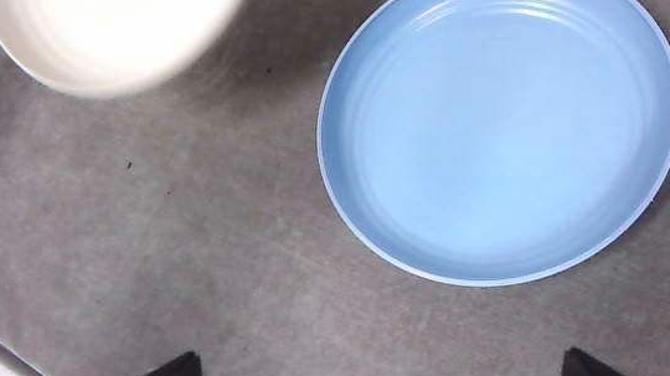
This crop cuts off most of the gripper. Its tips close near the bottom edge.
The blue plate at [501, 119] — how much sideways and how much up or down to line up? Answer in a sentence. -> In the wrist camera view, aligning the jaws with the blue plate at [501, 119] takes a move of 0.071m right and 0.015m up.
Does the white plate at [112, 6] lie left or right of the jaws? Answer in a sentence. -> Measured against the claw, the white plate at [112, 6] lies left.
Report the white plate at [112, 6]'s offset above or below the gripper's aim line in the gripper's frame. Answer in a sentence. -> According to the wrist camera, the white plate at [112, 6] sits relative to the claw's center line at 0.078m up.
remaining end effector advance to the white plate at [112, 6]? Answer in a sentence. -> Looking down the gripper's axis, the fingertips are behind the white plate at [112, 6] by 0.278m.
